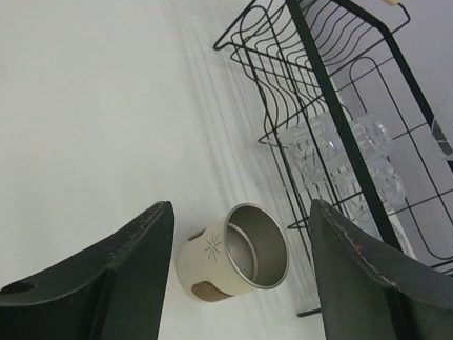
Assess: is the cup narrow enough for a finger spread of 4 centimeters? nope
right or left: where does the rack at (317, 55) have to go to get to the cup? left
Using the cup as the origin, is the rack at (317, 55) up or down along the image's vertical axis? up
